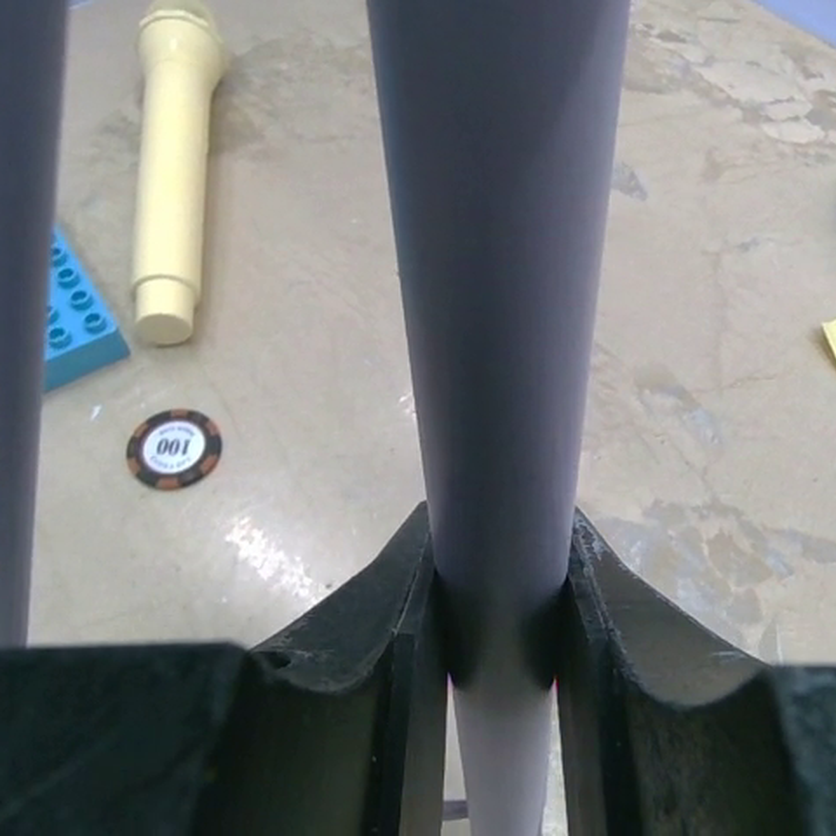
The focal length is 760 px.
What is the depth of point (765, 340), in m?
0.403
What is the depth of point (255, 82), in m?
0.472
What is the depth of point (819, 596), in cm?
32.8
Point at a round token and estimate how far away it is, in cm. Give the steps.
Location: (175, 444)
Opposite edges: (142, 482), (206, 417)
Apparent span = √((206 − 142)² + (482 − 417)²) = 91 px
Actual span ≈ 3.8 cm
Depth = focal length × actual span ÷ apparent span = 760 × 3.8 ÷ 91 = 31.7 cm
